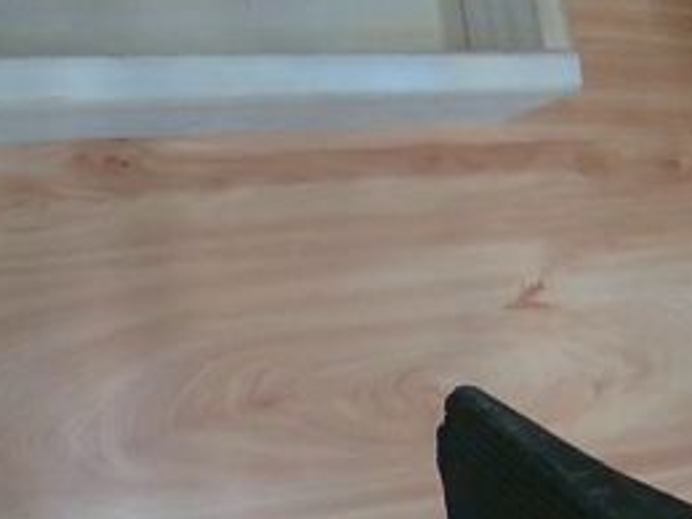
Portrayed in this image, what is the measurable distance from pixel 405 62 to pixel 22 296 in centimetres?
16.5

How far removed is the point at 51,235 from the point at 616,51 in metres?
0.291

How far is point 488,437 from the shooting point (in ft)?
0.439

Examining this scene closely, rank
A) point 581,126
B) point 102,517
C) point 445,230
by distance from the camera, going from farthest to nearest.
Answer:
point 581,126
point 445,230
point 102,517

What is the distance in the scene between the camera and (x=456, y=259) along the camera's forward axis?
0.459 metres

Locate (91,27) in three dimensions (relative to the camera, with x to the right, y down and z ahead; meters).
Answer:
(-0.096, -0.088, 0.386)

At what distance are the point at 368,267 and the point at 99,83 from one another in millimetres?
148

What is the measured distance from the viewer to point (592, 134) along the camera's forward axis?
0.506m

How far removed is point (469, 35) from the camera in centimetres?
46.2

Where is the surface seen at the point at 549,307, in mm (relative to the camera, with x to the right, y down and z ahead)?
(88, 21, 479)

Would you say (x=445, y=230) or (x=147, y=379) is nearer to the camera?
(x=147, y=379)

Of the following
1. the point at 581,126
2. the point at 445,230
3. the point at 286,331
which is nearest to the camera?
the point at 286,331

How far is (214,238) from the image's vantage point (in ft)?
1.328

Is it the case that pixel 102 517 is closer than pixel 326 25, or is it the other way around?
pixel 102 517

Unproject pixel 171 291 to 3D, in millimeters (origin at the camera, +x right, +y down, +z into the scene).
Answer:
(-67, 12, 393)

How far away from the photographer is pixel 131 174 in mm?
392

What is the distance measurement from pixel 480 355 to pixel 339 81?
0.472 ft

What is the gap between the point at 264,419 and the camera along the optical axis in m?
0.404

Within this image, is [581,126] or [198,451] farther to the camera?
[581,126]

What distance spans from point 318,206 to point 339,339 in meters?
0.055

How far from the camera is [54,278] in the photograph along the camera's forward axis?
1.217 ft

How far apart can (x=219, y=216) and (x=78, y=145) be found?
0.204ft

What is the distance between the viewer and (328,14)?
1.438 ft
